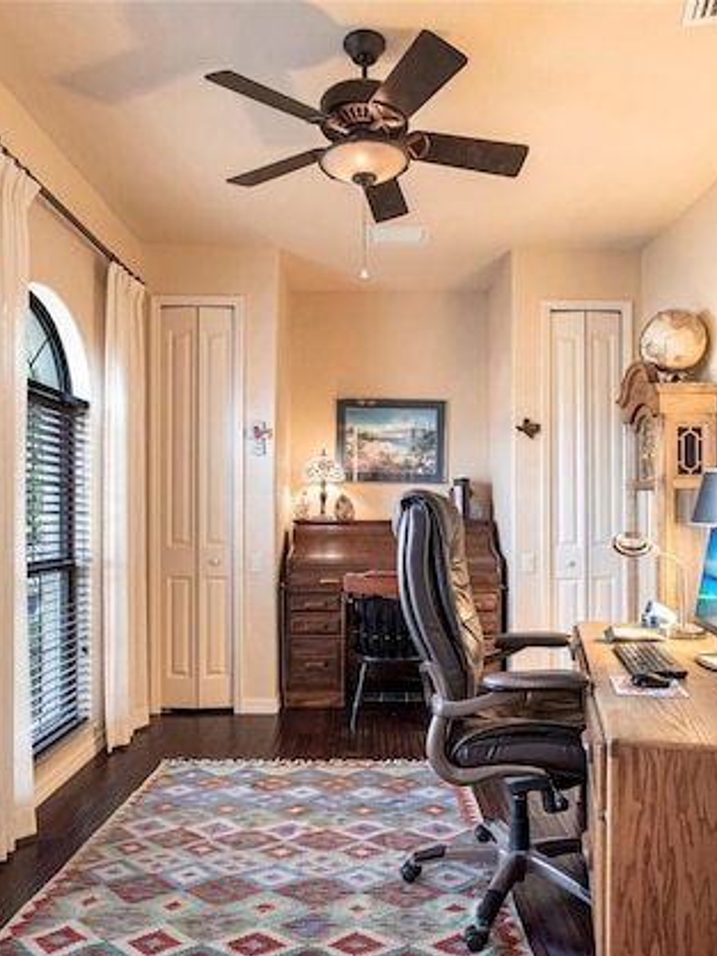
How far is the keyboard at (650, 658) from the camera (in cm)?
226.9
